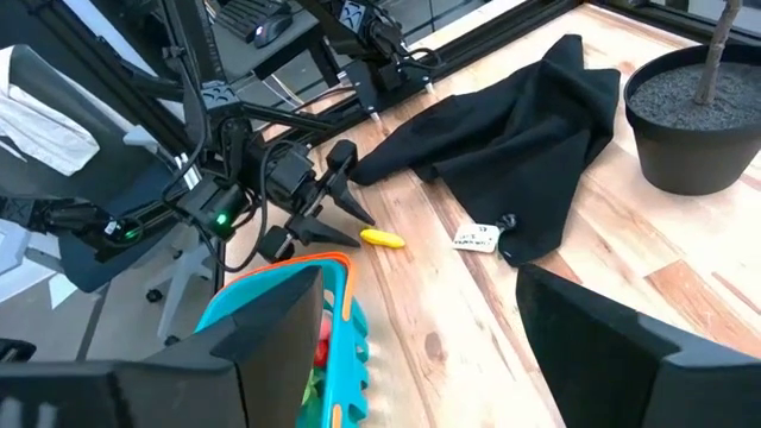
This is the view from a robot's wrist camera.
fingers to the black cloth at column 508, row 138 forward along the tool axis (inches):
15
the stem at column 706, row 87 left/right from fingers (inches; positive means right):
10
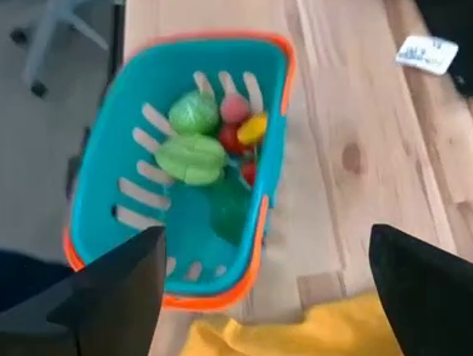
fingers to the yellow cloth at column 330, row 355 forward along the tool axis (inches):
6
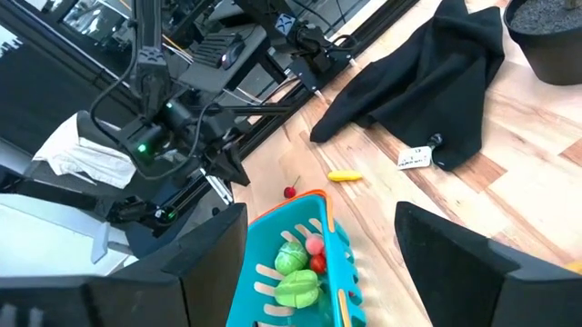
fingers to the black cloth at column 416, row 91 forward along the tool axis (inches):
15
